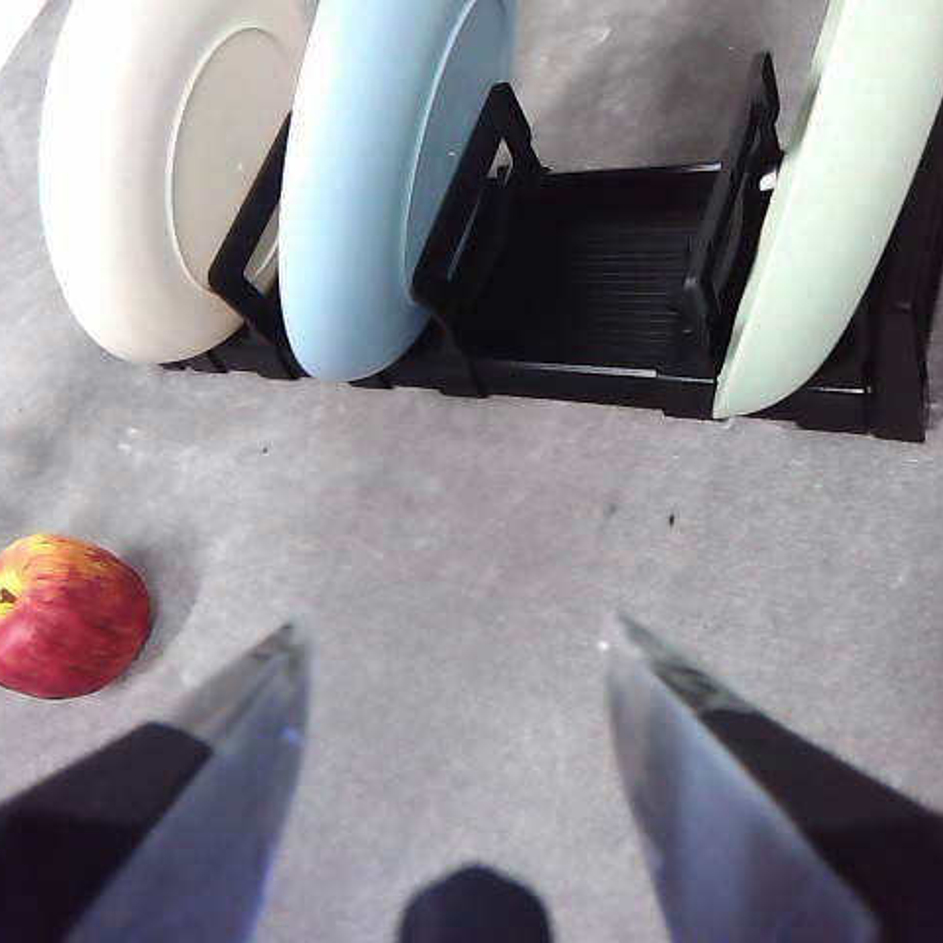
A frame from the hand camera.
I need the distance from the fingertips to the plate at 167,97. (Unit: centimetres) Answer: 31.6cm.
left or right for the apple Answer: Left.
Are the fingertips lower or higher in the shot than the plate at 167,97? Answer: Lower.
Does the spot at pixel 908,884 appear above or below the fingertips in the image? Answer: Below.
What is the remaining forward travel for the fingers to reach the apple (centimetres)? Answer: 21.4cm.
